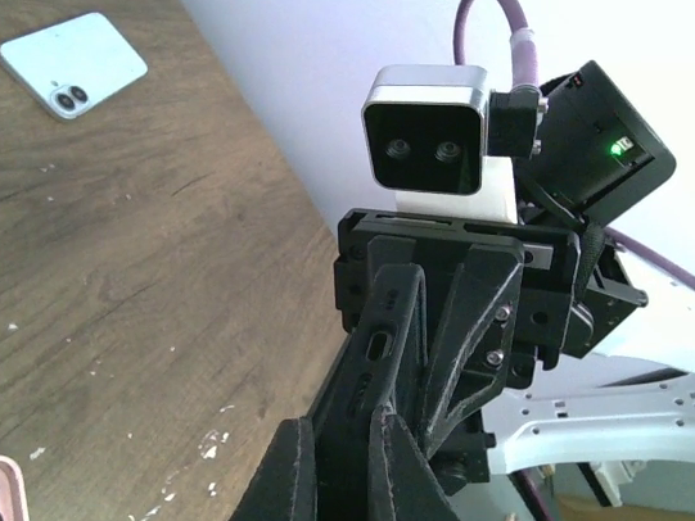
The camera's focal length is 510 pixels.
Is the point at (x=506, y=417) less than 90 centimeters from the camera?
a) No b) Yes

b)

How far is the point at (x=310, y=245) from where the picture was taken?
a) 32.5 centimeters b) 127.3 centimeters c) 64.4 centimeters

c)

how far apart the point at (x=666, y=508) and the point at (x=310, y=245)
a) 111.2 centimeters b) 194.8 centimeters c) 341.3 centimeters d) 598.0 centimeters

c)

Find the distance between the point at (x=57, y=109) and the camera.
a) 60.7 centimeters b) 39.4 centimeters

b)

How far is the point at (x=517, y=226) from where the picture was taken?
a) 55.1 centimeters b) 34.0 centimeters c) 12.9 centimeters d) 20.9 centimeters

d)

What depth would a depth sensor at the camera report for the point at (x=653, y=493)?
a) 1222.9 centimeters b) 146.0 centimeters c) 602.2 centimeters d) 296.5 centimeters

d)

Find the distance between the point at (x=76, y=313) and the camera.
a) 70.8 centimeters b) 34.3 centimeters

b)

